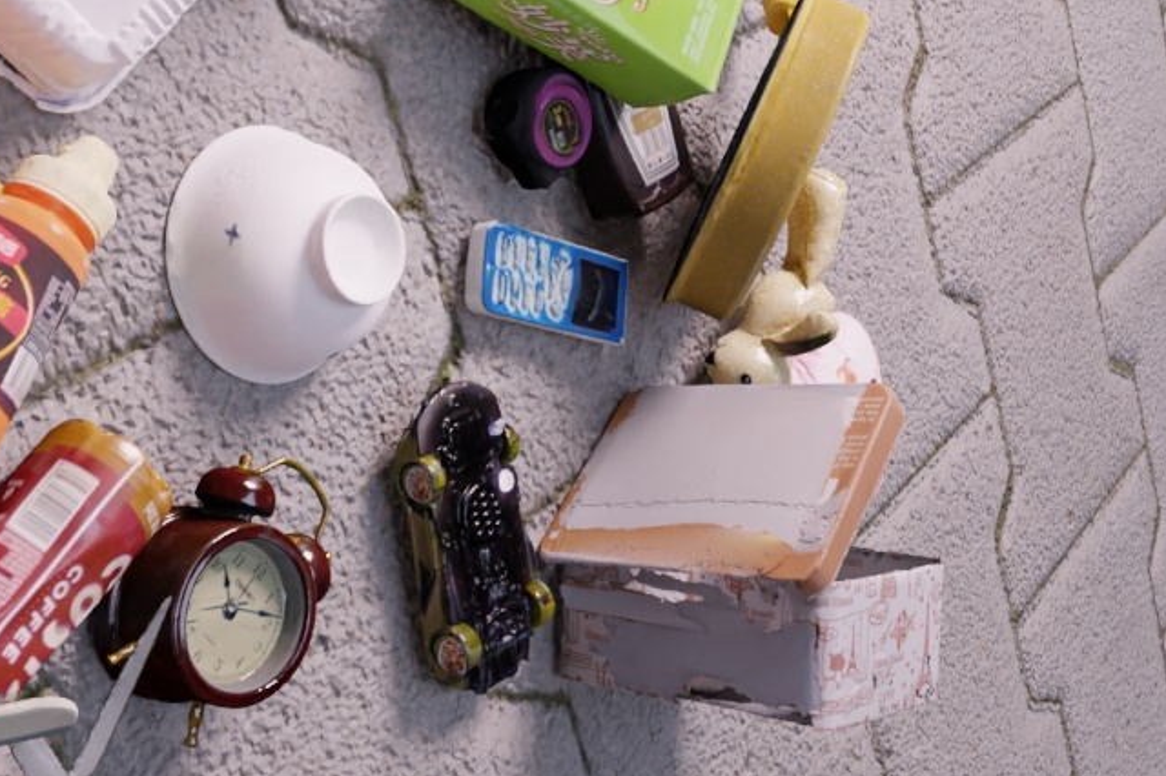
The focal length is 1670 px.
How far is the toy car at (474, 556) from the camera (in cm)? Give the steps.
Edge pixels: (441, 386), (500, 683)
True size across the view ≈ 15.1 cm
Apparent size = √((500 - 441)² + (683 - 386)²) = 303 px
Depth = focal length · true size / apparent size = 1670 · 15.1 / 303 = 83.2 cm
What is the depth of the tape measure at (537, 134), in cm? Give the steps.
Edge pixels: (537, 67), (537, 189)
True size across the view ≈ 6.5 cm
Apparent size = 189 - 67 = 122 px
Depth = focal length · true size / apparent size = 1670 · 6.5 / 122 = 89.0 cm
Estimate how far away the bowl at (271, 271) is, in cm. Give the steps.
Edge pixels: (277, 126), (277, 385)
True size across the view ≈ 11.5 cm
Apparent size = 385 - 126 = 259 px
Depth = focal length · true size / apparent size = 1670 · 11.5 / 259 = 74.2 cm
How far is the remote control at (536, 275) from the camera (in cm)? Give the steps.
Edge pixels: (465, 262), (626, 302)
True size across the view ≈ 8.9 cm
Apparent size = √((626 - 465)² + (302 - 262)²) = 166 px
Depth = focal length · true size / apparent size = 1670 · 8.9 / 166 = 89.5 cm
